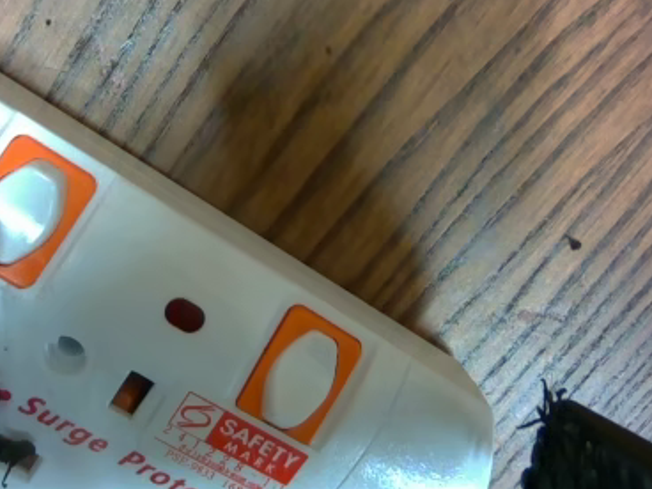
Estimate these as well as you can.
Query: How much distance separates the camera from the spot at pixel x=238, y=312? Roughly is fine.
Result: 10 centimetres
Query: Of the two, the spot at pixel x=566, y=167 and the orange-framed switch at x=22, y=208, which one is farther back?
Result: The spot at pixel x=566, y=167
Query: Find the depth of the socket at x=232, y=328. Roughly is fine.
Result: 10 centimetres
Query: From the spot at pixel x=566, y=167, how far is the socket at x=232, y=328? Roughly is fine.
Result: 8 centimetres
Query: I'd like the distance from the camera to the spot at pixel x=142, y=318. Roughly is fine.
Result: 10 centimetres
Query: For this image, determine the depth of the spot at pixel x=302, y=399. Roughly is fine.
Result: 10 centimetres
